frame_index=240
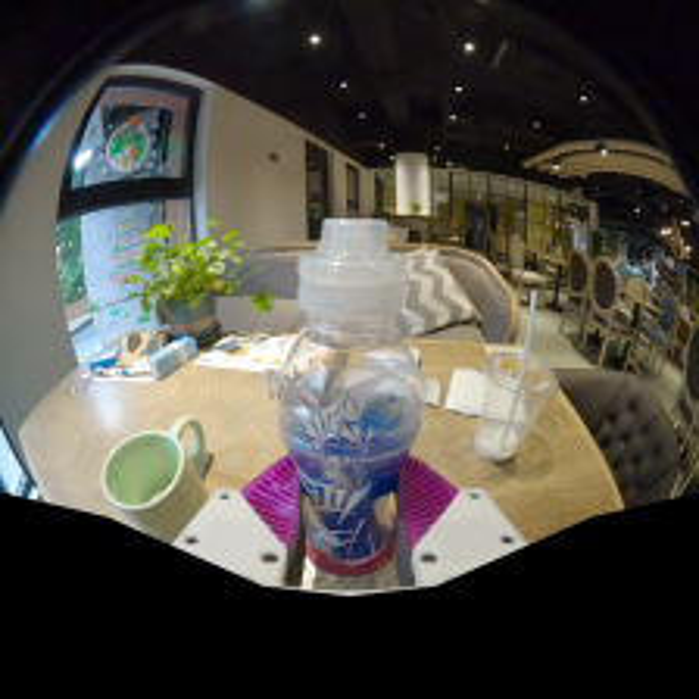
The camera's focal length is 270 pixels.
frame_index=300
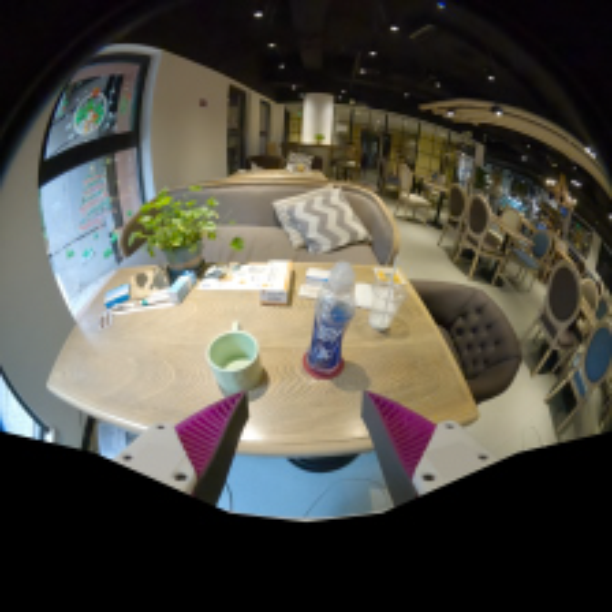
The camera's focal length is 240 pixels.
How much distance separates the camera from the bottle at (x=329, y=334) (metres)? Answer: 0.405
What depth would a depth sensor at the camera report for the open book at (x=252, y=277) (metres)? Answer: 0.764
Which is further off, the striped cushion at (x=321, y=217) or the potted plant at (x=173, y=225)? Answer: striped cushion
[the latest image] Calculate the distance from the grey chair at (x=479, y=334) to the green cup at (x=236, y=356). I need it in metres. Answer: 0.948
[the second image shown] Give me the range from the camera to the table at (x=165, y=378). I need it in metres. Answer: 0.441
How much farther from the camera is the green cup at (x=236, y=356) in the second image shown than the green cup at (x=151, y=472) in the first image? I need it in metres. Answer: 0.283
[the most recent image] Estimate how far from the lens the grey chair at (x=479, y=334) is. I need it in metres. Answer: 0.819
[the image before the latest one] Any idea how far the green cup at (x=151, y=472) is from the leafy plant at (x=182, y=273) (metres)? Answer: 0.410
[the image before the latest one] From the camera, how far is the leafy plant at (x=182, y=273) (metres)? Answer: 0.468
